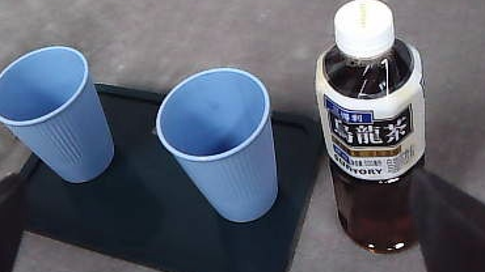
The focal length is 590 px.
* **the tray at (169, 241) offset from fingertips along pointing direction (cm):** 28.1
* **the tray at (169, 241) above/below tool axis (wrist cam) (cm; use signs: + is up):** -24.2
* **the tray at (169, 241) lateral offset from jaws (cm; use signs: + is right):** -4.0
